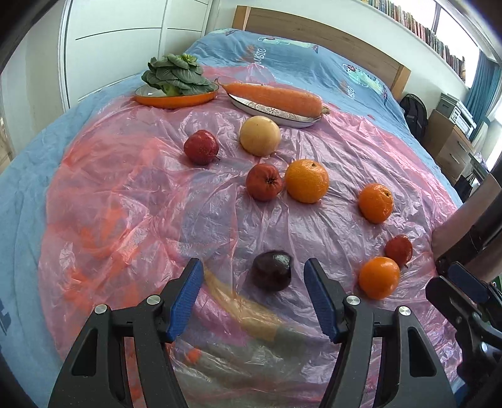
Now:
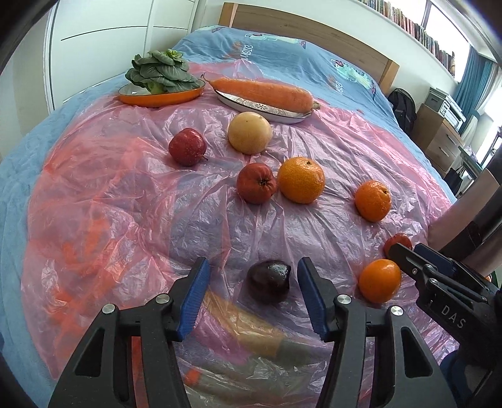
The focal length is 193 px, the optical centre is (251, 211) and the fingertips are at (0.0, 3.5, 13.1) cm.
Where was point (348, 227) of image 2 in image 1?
[350, 227]
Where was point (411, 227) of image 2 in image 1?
[414, 230]
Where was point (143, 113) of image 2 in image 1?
[159, 114]
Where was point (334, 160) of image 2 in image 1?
[340, 163]
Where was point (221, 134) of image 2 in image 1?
[233, 136]
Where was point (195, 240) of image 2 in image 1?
[204, 229]
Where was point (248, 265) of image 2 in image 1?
[254, 255]
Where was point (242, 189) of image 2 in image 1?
[251, 187]
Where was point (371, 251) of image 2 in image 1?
[371, 251]
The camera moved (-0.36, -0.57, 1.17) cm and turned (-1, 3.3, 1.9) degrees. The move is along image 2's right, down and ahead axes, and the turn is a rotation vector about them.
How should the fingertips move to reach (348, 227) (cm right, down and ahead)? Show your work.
Match in image 1: (350, 227)
Lens distortion: large, but it mostly cancels out here
With the camera's turn undone = (350, 227) rotated by (1, -3.3, -1.9) degrees = (337, 220)
Disparity in x = 337 - 348 = -11 px
Pixels from centre = 337 - 251 = 86 px
Depth = (focal length · move right - pixels from centre · move ahead) / disparity = (193 · (-0.36) - 86 · 1.17) / (-11) = (-69.48 - 100.62) / (-11) = -170.1 / (-11) = 15.5 cm
Right of the camera ≈ 8.5 cm
Down from the camera ≈ 1.4 cm
Offset = (right, down, depth) - fingertips = (8.5, 1.4, 15.5) - (0.0, 3.5, 13.1) = (8.5, -2.1, 2.4) cm
Is that point where the fingertips would close? no
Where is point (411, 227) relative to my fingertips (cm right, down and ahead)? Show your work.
Match in image 1: (414, 230)
Lens distortion: too large to triangulate
Estimated depth ≈ 18.8 cm
Right of the camera ≈ 20.9 cm
Down from the camera ≈ 2.0 cm
Offset = (right, down, depth) - fingertips = (20.9, 2.0, 18.8) - (0.0, 3.5, 13.1) = (20.9, -1.5, 5.7) cm
Is that point where the fingertips would close? no
